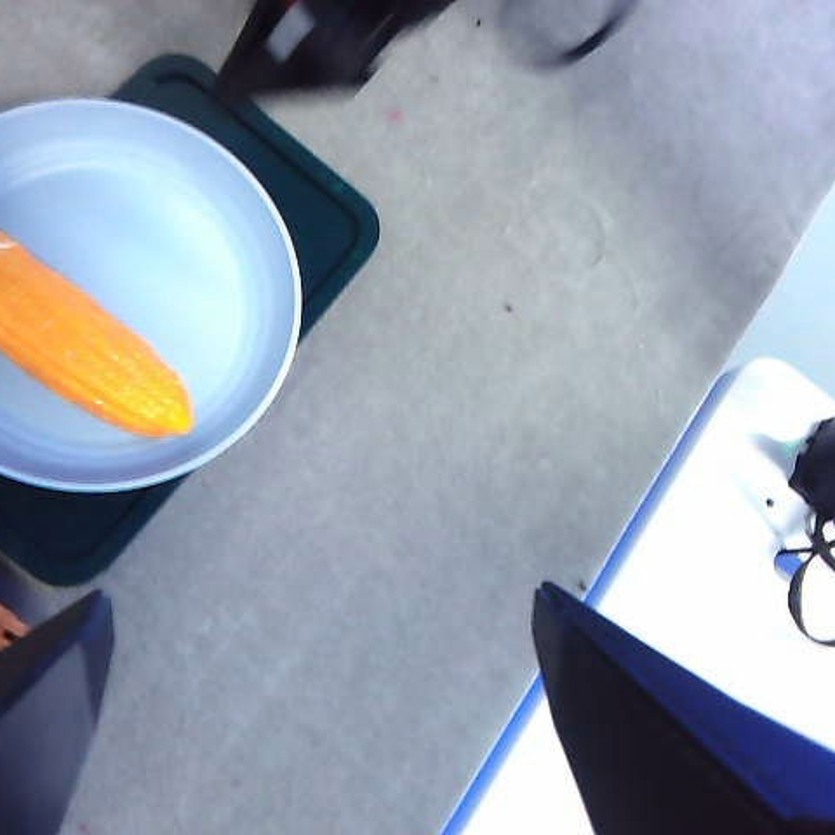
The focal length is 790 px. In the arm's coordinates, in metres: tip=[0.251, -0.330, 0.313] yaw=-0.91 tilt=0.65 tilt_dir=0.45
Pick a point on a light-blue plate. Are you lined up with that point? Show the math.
Light-blue plate: at (193, 209)
Spot straight below the gripper: (241, 634)
Gap right in the picture ≈ -0.033 m
Gap up in the picture ≈ 0.228 m
Picture right, in the arm's axes = (cos(yaw), sin(yaw)) = (cos(-0.91), sin(-0.91)) = (0.614, -0.790)
Picture up, in the arm's axes = (-sin(yaw), cos(yaw)) = (0.790, 0.614)
Move = gap right * picture right + gap up * picture up = -0.033 * (0.614, -0.790) + 0.228 * (0.790, 0.614) = (0.160, 0.166) m
Goal = tip + move = (0.251, -0.330) + (0.160, 0.166) = (0.411, -0.164) m
Distance to move = sqrt(0.160^2 + 0.166^2) = 0.231 m
Lined up (within 0.02 m)? 0.231 >= 0.02, so no
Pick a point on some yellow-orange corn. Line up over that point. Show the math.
Yellow-orange corn: at (61, 333)
Spot straight below the gripper: (241, 634)
Gap right in the picture ≈ -0.089 m
Gap up in the picture ≈ 0.135 m
Picture right, in the arm's axes = (cos(yaw), sin(yaw)) = (cos(-0.91), sin(-0.91)) = (0.614, -0.790)
Picture up, in the arm's axes = (-sin(yaw), cos(yaw)) = (0.790, 0.614)
Move = gap right * picture right + gap up * picture up = -0.089 * (0.614, -0.790) + 0.135 * (0.790, 0.614) = (0.052, 0.153) m
Goal = tip + move = (0.251, -0.330) + (0.052, 0.153) = (0.303, -0.177) m
Distance to move = sqrt(0.052^2 + 0.153^2) = 0.162 m
Lined up before moving (within 0.02 m)? 0.162 >= 0.02, so no
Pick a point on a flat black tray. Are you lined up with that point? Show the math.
Flat black tray: at (331, 209)
Spot straight below the gripper: (241, 634)
Gap right in the picture ≈ 0.045 m
Gap up in the picture ≈ 0.237 m
Picture right, in the arm's axes = (cos(yaw), sin(yaw)) = (cos(-0.91), sin(-0.91)) = (0.614, -0.790)
Picture up, in the arm's axes = (-sin(yaw), cos(yaw)) = (0.790, 0.614)
Move = gap right * picture right + gap up * picture up = 0.045 * (0.614, -0.790) + 0.237 * (0.790, 0.614) = (0.215, 0.110) m
Goal = tip + move = (0.251, -0.330) + (0.215, 0.110) = (0.466, -0.220) m
Distance to move = sqrt(0.215^2 + 0.110^2) = 0.242 m
Lined up (within 0.02 m)? 0.242 >= 0.02, so no
